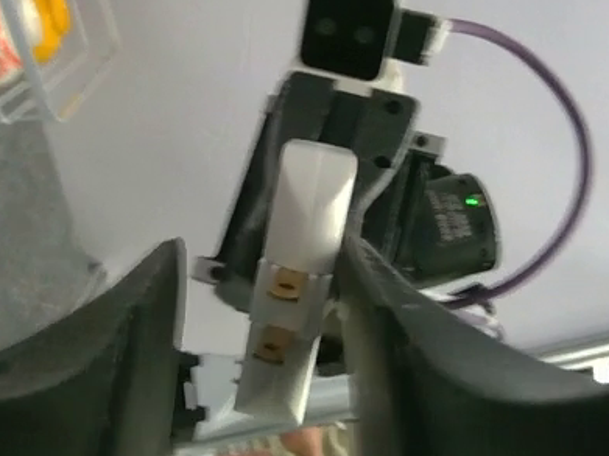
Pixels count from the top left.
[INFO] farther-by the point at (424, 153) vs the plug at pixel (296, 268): 13 cm
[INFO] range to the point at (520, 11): 78 cm
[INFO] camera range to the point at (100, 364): 8 cm
